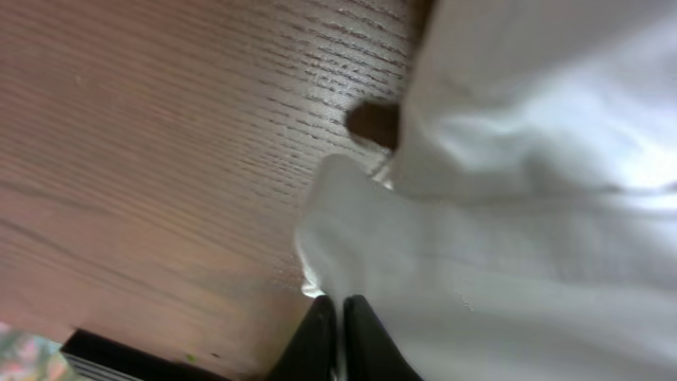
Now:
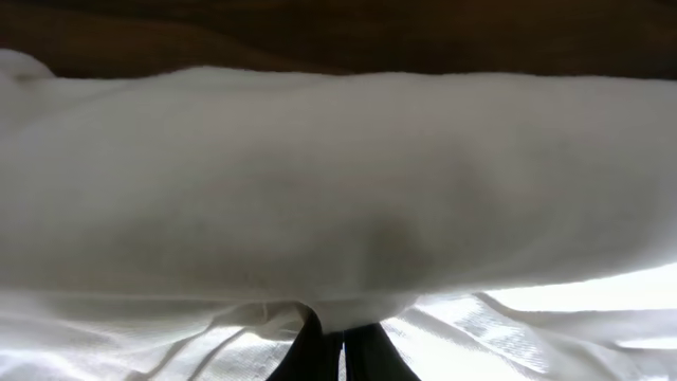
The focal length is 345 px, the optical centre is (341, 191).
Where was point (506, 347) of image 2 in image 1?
out of view
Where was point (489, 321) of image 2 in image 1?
out of view
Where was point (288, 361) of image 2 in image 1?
on the gripper
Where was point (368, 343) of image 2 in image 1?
on the gripper
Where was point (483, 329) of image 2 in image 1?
out of view
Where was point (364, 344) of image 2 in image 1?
on the gripper
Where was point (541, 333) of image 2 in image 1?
out of view
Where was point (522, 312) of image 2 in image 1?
out of view
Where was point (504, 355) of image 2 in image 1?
out of view
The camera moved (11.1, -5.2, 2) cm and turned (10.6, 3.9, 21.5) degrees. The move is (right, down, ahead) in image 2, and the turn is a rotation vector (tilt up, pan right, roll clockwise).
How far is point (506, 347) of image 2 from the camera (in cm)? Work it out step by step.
Same point in image 1: out of view, so can't triangulate
Estimated depth ≈ 9.4 cm
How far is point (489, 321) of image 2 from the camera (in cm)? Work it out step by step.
Same point in image 1: out of view, so can't triangulate
Estimated depth ≈ 9.3 cm
